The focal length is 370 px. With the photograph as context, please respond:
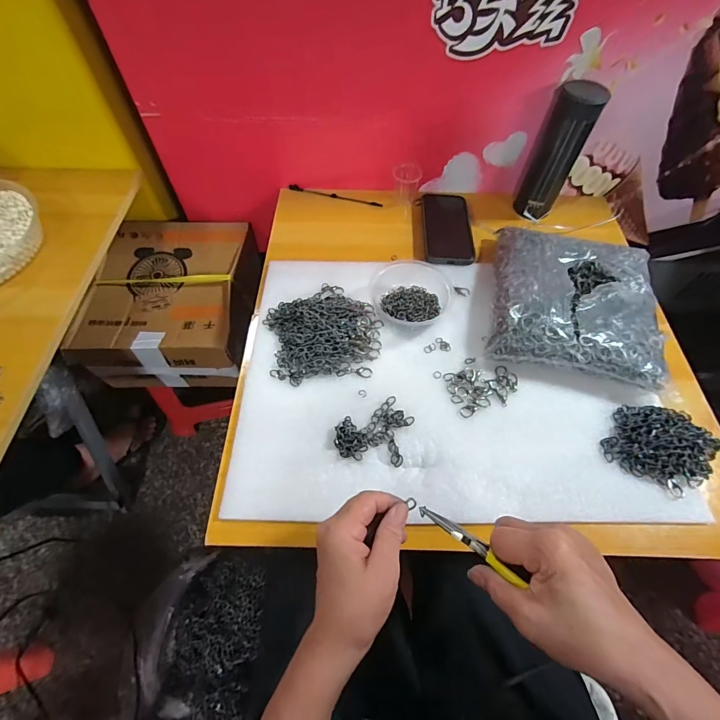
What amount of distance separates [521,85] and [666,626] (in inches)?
41.84

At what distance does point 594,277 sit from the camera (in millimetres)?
553

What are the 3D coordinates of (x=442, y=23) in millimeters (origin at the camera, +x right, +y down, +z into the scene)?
(111, -455, 501)

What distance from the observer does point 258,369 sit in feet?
1.627

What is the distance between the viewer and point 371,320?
1.739ft

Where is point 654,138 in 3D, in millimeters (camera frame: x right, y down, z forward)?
(487, -365, 614)

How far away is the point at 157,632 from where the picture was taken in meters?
0.758

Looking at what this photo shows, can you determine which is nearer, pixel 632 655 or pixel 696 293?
pixel 632 655

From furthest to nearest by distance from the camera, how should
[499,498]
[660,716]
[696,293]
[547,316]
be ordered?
[696,293], [547,316], [499,498], [660,716]

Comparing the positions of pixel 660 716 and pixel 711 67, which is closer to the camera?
pixel 660 716

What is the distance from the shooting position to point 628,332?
47.4 cm

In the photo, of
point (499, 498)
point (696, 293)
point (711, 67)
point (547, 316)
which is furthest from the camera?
point (696, 293)

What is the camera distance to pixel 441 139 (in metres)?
0.634

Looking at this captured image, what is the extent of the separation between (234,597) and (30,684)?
449 millimetres

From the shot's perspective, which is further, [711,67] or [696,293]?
[696,293]

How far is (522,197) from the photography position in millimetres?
662

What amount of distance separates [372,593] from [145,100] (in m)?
0.756

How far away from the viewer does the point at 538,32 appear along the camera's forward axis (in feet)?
1.668

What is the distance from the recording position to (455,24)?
0.502m

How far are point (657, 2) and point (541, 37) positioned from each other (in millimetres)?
136

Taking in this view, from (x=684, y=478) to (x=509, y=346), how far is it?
0.784ft

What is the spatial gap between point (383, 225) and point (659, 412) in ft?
1.642

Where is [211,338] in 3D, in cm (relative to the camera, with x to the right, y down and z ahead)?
(-25.8, -3.8, 64.7)
